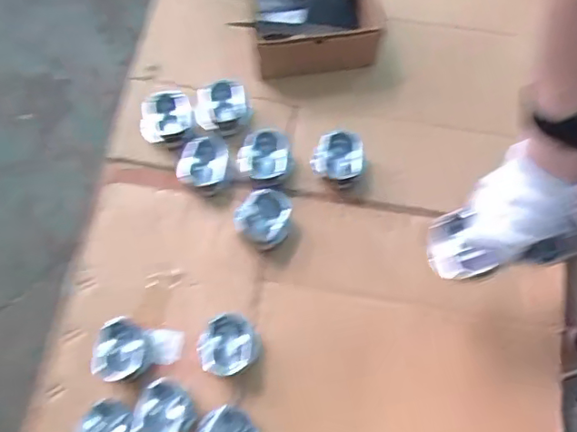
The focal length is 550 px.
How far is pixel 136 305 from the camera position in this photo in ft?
2.530

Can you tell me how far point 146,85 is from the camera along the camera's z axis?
0.878m

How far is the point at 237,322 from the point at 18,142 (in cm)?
60.8

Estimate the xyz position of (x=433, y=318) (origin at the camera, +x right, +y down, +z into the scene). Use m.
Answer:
(0.202, 0.142, 0.779)

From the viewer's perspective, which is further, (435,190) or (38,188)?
(38,188)

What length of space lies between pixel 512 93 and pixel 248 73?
41.0 centimetres

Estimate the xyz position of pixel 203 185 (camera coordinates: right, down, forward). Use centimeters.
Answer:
(-12.3, -4.4, 79.2)

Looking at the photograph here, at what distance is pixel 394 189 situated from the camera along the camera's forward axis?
2.764 feet

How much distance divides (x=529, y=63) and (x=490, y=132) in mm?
122

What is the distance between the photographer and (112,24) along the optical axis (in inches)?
44.74

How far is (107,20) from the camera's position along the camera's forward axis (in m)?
1.126

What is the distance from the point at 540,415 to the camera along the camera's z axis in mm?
733

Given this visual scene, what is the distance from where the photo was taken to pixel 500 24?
0.889 metres

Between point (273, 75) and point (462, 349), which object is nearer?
point (462, 349)

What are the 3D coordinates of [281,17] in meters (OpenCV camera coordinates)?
(-0.012, -0.323, 0.901)

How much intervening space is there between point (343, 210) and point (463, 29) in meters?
0.357

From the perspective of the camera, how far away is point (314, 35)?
82.6 centimetres

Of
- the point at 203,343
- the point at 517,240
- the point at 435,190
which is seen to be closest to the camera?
the point at 517,240

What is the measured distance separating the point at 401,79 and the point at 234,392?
53.9cm

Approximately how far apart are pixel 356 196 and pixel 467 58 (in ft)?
0.933

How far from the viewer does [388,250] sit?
807 millimetres

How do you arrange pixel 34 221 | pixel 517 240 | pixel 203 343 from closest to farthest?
1. pixel 517 240
2. pixel 203 343
3. pixel 34 221
